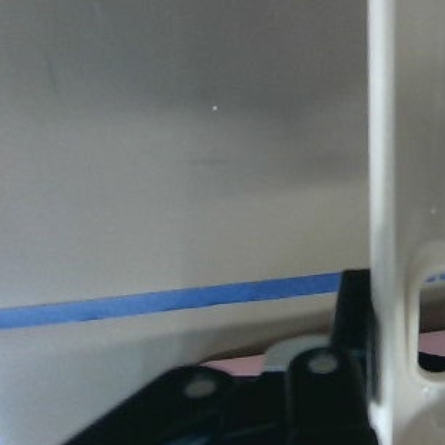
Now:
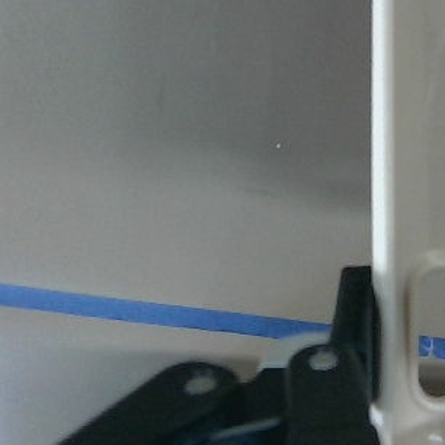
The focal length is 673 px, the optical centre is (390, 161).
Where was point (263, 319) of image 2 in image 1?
[251, 284]
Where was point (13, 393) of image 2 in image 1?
[8, 406]
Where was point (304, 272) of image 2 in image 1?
[282, 231]
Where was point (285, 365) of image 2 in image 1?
on the gripper
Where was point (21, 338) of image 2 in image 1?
out of view
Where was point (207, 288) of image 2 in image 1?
[179, 269]
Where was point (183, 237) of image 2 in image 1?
[135, 225]
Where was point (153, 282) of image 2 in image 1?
[117, 276]
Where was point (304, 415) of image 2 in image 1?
on the gripper
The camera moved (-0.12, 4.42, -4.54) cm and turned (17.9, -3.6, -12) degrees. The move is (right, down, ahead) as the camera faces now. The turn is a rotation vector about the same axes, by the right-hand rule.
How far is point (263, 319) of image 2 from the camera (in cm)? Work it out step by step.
Same point in image 1: (251, 284)
Lens distortion: small
Without the rotation = (251, 284) rotated by (-17.9, 3.6, 12) degrees = (234, 486)
Shift in y = 486 − 319 = 167 px
Pixels from centre = 486 − 161 = 325 px
Depth = (focal length × move down − pixels from centre × move ahead) / shift = (673 × 4.42 − 325 × (-4.54)) / 167 = (2974.66 − (-1475.5)) / 167 = 4450.16 / 167 = 26.6 cm
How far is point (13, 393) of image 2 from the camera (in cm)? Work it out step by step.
Same point in image 1: (8, 406)
Lens distortion: small
Without the rotation = (8, 406) rotated by (-17.9, 3.6, 12) degrees = (-64, 567)
Shift in y = 567 − 393 = 174 px
Pixels from centre = 567 − 161 = 406 px
Depth = (focal length × move down − pixels from centre × move ahead) / shift = (673 × 4.42 − 406 × (-4.54)) / 174 = (2974.66 − (-1843.24)) / 174 = 4817.9 / 174 = 27.7 cm
